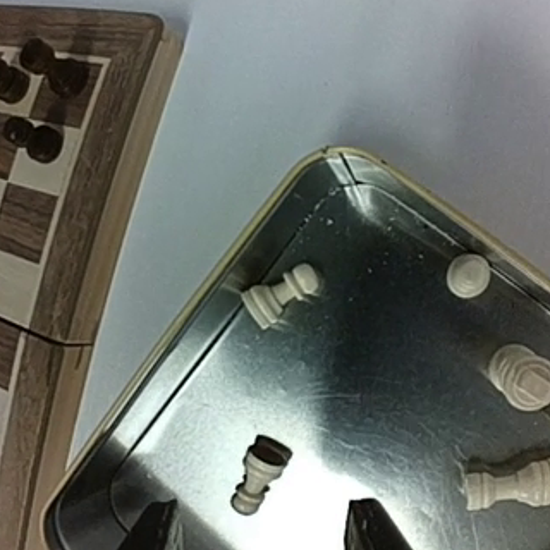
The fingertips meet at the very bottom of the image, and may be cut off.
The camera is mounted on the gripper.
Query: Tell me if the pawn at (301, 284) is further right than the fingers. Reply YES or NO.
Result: YES
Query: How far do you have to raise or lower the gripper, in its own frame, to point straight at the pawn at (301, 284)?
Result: Down: 0.029 metres.
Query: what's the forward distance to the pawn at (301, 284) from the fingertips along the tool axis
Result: Roughly 0.126 metres.
